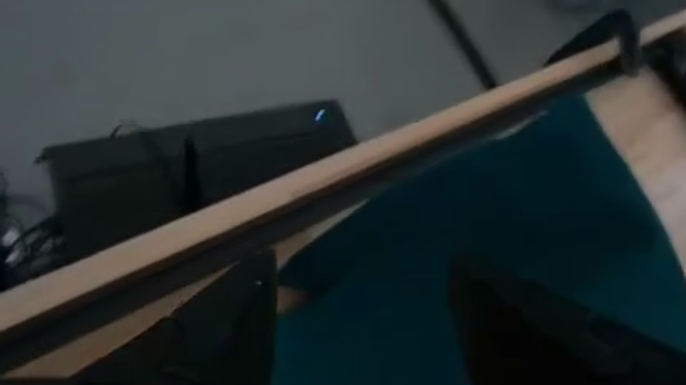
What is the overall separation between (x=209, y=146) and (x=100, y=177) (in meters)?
0.15

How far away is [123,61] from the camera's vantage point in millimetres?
1302

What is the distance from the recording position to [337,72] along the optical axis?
155.4 cm

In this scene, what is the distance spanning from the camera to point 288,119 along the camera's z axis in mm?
785

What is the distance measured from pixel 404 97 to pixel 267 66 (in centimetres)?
43.2

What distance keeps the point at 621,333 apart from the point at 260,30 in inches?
60.39

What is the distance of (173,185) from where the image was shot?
69.6 centimetres

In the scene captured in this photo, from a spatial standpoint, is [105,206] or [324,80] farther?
[324,80]

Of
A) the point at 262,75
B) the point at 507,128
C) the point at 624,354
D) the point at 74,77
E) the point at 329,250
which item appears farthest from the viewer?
the point at 262,75

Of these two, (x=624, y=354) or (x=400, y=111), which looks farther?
(x=400, y=111)

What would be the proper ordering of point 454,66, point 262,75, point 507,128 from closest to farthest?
point 507,128
point 262,75
point 454,66

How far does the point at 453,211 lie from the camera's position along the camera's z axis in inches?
9.73

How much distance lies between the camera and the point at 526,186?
0.743 ft

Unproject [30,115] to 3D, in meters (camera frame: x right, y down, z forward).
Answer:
(-0.716, -0.178, 1.167)

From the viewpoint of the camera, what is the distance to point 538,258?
8.96 inches

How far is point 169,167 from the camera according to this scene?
0.70 m

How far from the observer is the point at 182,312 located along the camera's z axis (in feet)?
0.25

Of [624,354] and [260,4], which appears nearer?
[624,354]

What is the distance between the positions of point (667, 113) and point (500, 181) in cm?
48.7

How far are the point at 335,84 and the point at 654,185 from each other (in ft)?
3.57

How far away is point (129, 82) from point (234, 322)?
135.4cm

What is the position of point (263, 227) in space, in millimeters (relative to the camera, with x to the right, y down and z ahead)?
(-53, 23, 348)

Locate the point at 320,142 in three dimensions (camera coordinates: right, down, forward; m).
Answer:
(-0.034, -0.074, 0.781)
